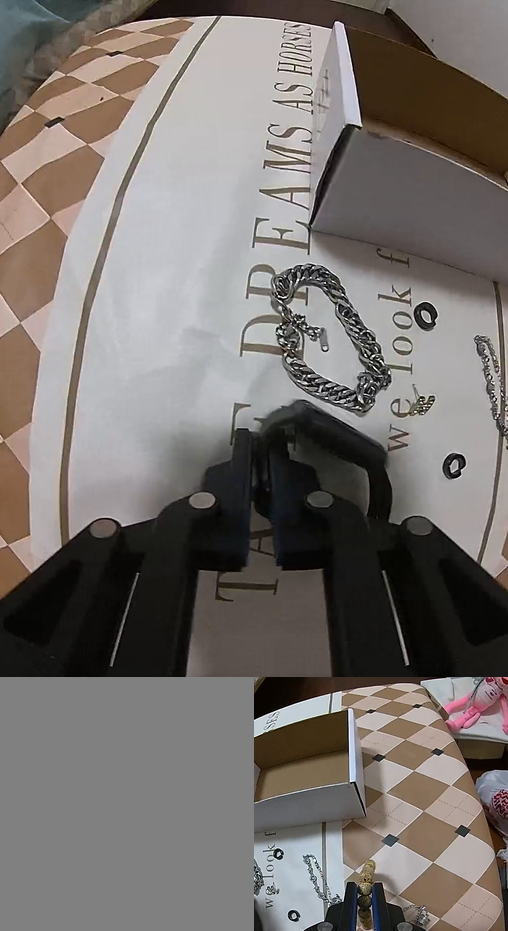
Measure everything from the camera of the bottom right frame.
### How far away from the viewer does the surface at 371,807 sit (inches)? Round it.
9

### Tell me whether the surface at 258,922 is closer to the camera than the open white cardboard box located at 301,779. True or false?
true

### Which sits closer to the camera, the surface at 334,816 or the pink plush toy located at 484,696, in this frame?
surface at 334,816

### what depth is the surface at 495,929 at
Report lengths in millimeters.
153

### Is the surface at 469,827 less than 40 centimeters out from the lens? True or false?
true

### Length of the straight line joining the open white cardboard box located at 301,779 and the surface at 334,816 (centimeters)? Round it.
9

